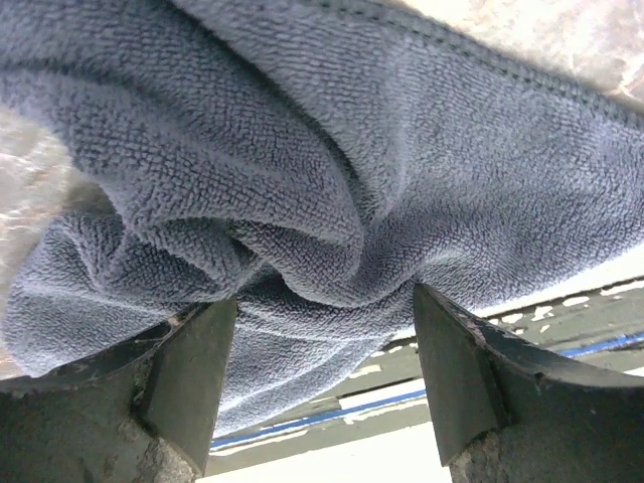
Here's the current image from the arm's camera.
Would you say the point at 445,292 sits under 90 mm away from the camera?
Answer: no
quick q: the point at 450,197 farther from cam than the point at 204,452?
Answer: yes
Tell me how far into the scene the point at 183,387 sits, measured from the camera. Reply in plain English.
Answer: The depth is 96 mm.
what's the real distance the point at 445,292 to the point at 143,442
Reply in plain English.
Answer: Best guess: 111 mm.
